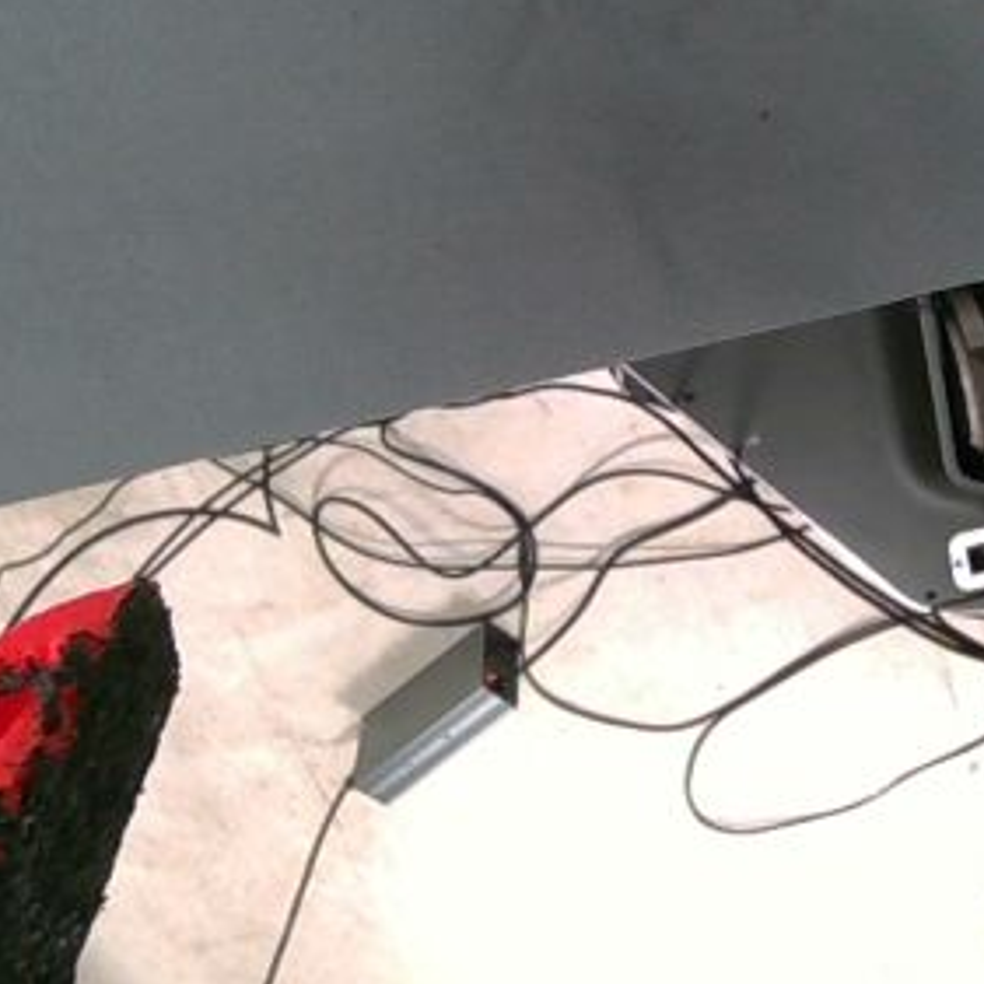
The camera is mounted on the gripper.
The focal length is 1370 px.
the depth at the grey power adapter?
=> 132.4 cm.
